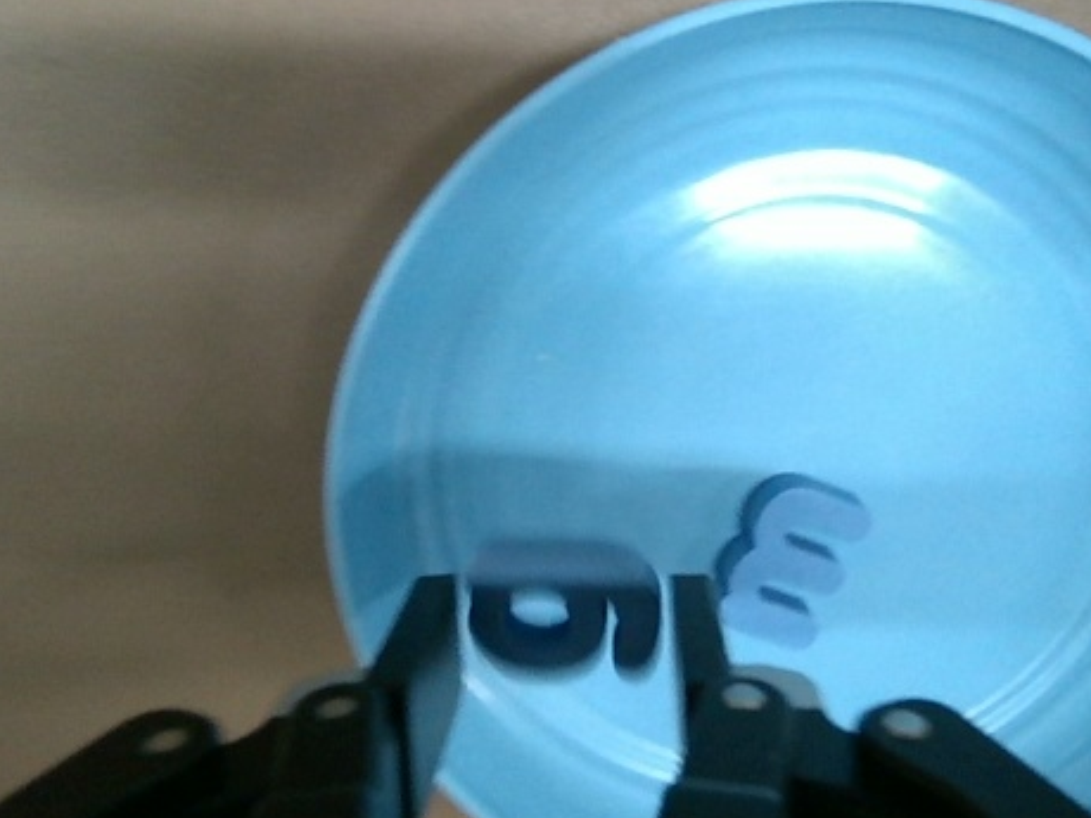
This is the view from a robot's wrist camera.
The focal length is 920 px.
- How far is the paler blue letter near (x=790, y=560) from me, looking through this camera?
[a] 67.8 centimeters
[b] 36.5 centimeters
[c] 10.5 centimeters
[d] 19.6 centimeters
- [d] 19.6 centimeters
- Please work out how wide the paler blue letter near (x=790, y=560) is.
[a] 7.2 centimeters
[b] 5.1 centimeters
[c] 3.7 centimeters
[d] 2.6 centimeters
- [d] 2.6 centimeters
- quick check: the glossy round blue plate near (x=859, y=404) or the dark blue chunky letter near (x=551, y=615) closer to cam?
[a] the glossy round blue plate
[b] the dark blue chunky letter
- [b] the dark blue chunky letter
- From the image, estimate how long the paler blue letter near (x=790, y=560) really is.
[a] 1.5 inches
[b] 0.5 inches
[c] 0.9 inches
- [a] 1.5 inches
